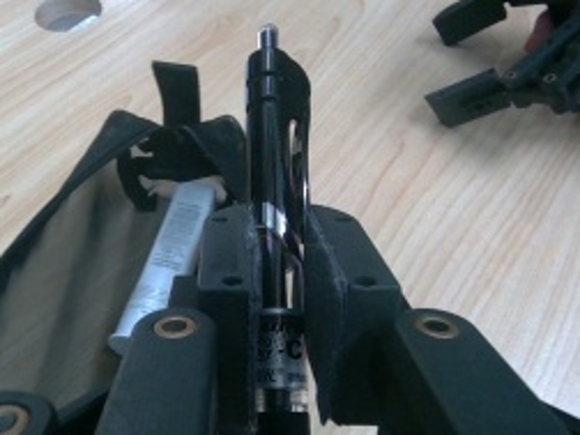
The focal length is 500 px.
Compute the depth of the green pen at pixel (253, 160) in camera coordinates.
I don't see a green pen.
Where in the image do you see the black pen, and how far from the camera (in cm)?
(272, 173), 11.2 cm
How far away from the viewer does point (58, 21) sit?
roughly 35.2 cm
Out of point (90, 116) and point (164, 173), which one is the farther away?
point (90, 116)
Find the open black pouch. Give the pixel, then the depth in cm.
(54, 291), 22.7 cm
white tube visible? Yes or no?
yes
